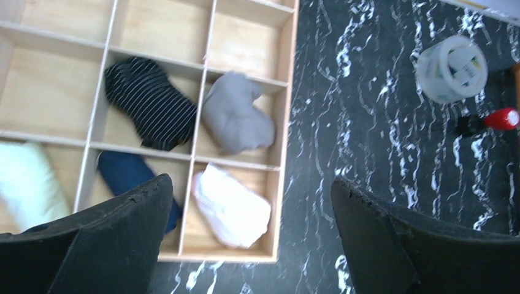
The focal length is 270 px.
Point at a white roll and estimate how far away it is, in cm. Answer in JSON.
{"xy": [463, 73], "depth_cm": 48.6}
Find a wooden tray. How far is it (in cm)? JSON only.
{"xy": [148, 29], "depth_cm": 34.8}
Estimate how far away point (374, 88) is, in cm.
44.7
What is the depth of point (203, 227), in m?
0.339
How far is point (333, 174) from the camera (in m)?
0.406
